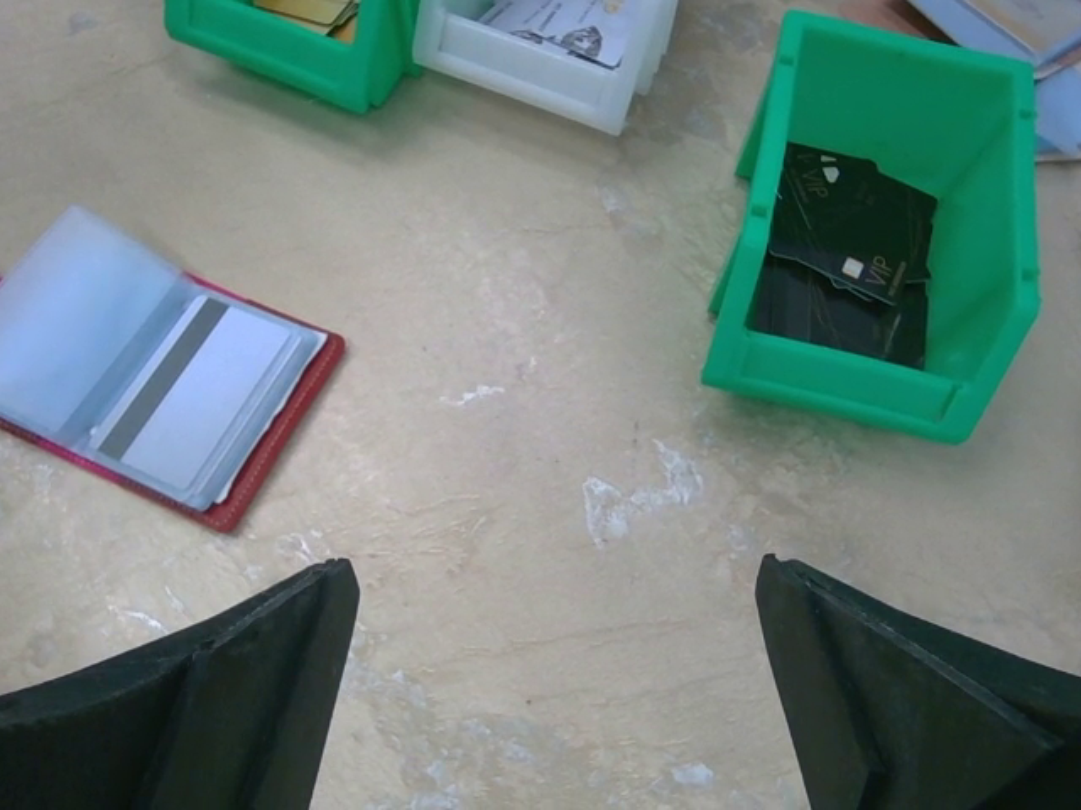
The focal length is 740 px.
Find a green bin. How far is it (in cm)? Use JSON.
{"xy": [919, 105], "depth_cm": 36.4}
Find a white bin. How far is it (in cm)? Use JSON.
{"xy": [472, 51], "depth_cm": 38.0}
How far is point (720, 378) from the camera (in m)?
0.325
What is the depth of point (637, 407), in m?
0.351
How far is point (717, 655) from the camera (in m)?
0.310
